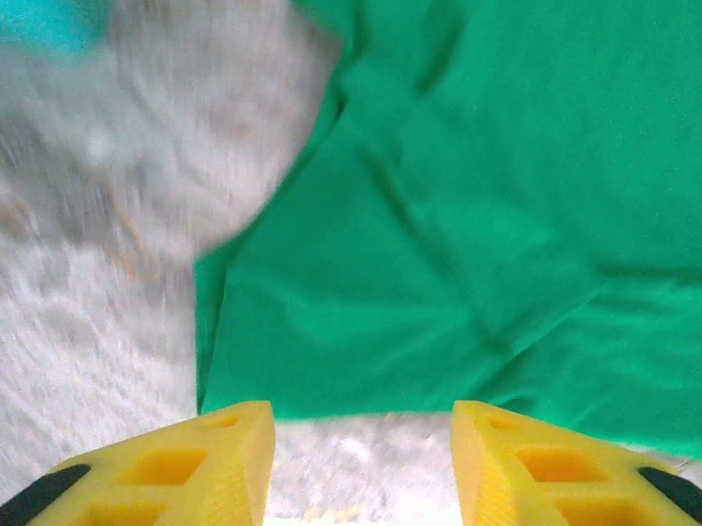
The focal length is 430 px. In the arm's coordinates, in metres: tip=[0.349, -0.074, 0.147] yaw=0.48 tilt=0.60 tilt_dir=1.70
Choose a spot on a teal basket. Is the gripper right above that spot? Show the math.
Teal basket: pixel (49, 26)
Spot straight below the gripper: (307, 363)
Offset right in the image ≈ -0.104 m
Offset up in the image ≈ 0.133 m
Image right, in the arm's axes = (cos(yaw), sin(yaw)) = (cos(0.48), sin(0.48)) = (0.887, 0.462)
Image up, in the arm's axes = (-sin(yaw), cos(yaw)) = (-0.462, 0.887)
Move = offset right × image right + offset up × image up = -0.104 × (0.887, 0.462) + 0.133 × (-0.462, 0.887) = (-0.154, 0.070) m
Target = tip + move = (0.349, -0.074) + (-0.154, 0.070) = (0.195, -0.004) m
Length of the move = √((-0.154)² + 0.070²) = 0.169 m
Lined up (within 0.02 m)? 0.169 ≥ 0.02, so no
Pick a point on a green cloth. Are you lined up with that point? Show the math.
Green cloth: pixel (478, 232)
Spot straight below the gripper: (307, 363)
Offset right in the image ≈ 0.092 m
Offset up in the image ≈ 0.067 m
Image right, in the arm's axes = (cos(yaw), sin(yaw)) = (cos(0.48), sin(0.48)) = (0.887, 0.462)
Image up, in the arm's axes = (-sin(yaw), cos(yaw)) = (-0.462, 0.887)
Move = offset right × image right + offset up × image up = 0.092 × (0.887, 0.462) + 0.067 × (-0.462, 0.887) = (0.051, 0.102) m
Target = tip + move = (0.349, -0.074) + (0.051, 0.102) = (0.400, 0.028) m
Length of the move = √(0.051² + 0.102²) = 0.114 m
Lined up (within 0.02 m)? 0.114 ≥ 0.02, so no
